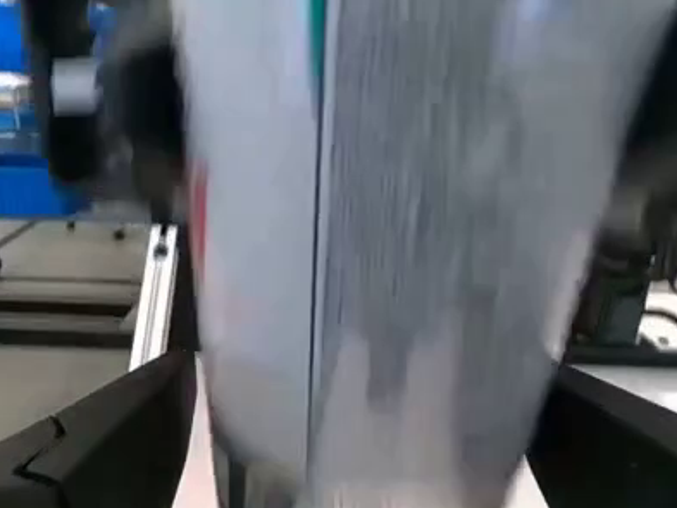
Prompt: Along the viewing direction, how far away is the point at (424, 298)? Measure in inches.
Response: 2.6 inches.

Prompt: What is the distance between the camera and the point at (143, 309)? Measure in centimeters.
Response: 39.8 centimeters.

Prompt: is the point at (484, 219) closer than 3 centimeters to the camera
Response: No.

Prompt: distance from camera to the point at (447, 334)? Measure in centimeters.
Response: 6.9 centimeters.

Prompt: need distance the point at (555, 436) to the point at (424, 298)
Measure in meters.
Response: 0.040 meters.

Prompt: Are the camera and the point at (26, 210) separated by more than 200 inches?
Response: No.

